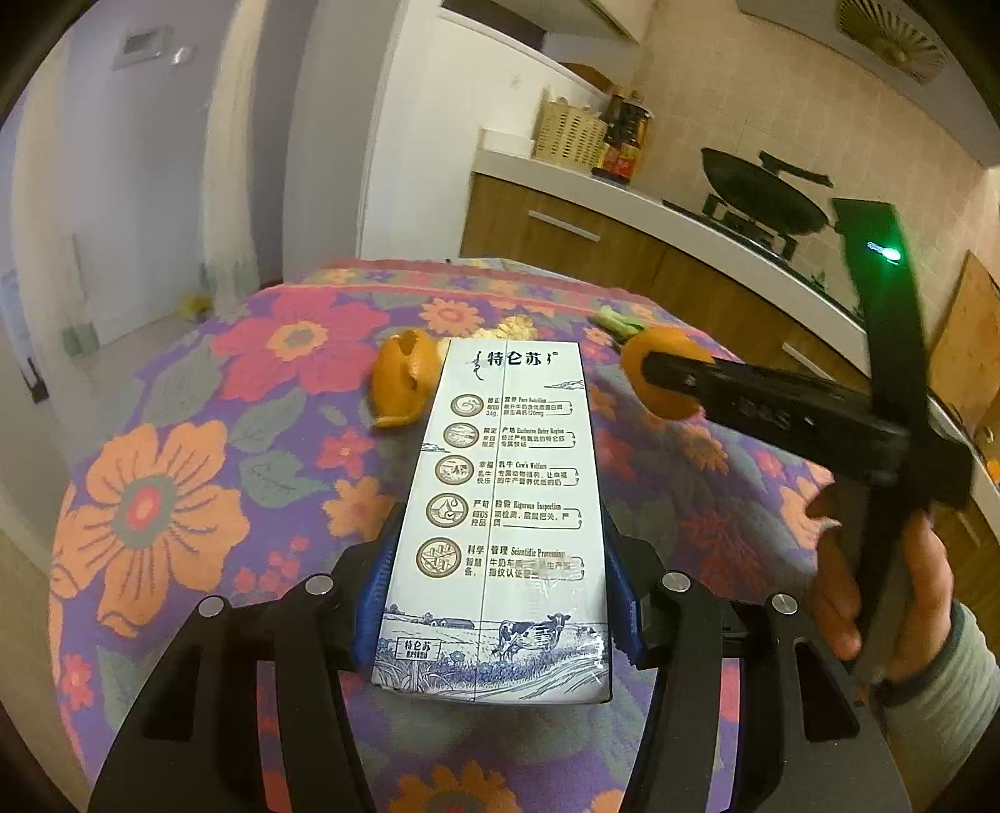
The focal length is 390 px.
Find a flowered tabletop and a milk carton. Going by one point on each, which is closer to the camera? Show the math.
Flowered tabletop: at (187, 500), depth ≈ 12.9 cm
Milk carton: at (500, 500), depth ≈ 10.4 cm
Comparison: 10.4 < 12.9
Closer to the camera: milk carton
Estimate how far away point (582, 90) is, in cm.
67.5
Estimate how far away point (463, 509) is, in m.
0.102
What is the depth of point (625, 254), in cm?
55.3
